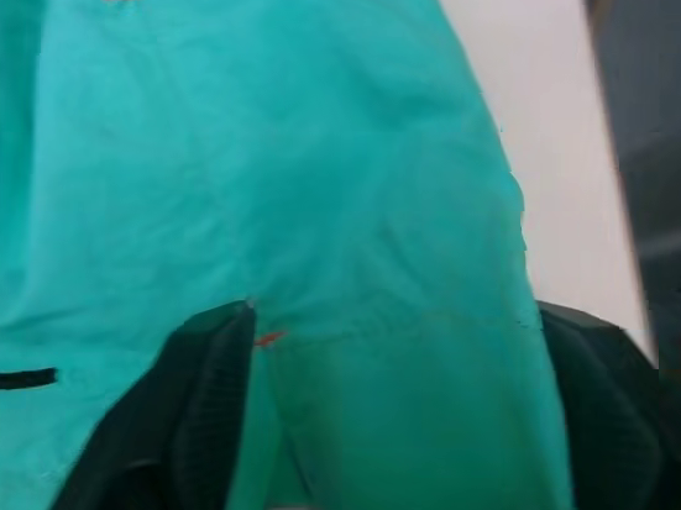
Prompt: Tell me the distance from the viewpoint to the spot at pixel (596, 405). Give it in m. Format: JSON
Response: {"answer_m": 0.069}

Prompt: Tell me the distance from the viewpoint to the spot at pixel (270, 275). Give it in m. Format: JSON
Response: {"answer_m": 0.107}

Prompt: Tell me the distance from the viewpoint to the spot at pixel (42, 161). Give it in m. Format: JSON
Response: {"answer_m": 0.117}

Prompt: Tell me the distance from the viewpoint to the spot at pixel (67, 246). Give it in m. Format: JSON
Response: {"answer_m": 0.110}

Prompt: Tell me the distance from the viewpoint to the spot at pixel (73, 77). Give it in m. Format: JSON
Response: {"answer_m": 0.125}

